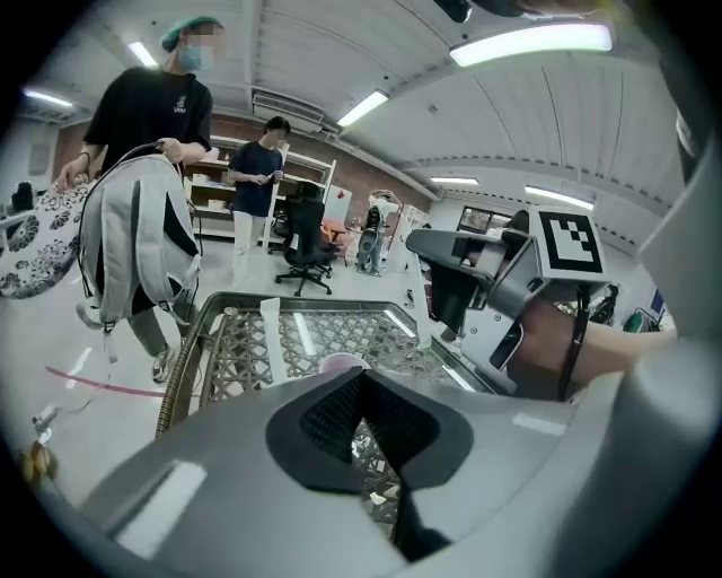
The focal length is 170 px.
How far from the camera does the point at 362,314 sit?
1.811 feet

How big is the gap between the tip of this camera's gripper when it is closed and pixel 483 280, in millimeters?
125

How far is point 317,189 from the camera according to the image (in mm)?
1450

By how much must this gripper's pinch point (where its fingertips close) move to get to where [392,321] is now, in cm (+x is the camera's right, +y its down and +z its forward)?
(10.3, 6.8, 45.2)

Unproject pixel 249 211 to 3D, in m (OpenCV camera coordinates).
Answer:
(-1.019, -0.689, 1.362)

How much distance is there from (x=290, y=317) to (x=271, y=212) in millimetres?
3172

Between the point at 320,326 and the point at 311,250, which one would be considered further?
the point at 311,250

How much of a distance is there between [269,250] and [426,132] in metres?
3.636

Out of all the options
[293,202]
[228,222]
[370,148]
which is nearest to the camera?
[293,202]

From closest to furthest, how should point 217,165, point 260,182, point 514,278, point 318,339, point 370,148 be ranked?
point 514,278
point 318,339
point 260,182
point 217,165
point 370,148

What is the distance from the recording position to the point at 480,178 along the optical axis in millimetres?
3141

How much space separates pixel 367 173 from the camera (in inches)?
155.02

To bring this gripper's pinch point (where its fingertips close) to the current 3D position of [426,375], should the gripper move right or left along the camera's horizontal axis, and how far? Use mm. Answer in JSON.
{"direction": "right", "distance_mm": 152}

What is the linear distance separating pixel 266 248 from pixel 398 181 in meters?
3.978

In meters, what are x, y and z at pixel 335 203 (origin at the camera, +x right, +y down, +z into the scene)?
(-0.498, -1.737, 3.407)

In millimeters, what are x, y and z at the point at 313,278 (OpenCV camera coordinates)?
(-567, -87, 2056)

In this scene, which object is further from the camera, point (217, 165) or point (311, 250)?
point (217, 165)

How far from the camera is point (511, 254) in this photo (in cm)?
11.7

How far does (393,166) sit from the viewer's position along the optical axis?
4182 mm

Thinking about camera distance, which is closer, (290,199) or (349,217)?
(290,199)

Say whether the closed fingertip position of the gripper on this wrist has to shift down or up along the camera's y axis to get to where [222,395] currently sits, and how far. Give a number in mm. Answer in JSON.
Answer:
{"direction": "down", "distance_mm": 112}

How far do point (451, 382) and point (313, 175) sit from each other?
4.264 m

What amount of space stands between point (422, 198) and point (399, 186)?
1.029 meters

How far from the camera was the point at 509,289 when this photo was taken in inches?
4.19

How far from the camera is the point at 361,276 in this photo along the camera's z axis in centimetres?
317.1

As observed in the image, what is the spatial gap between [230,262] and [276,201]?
1.644 m

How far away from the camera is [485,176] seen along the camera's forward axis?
115.08 inches
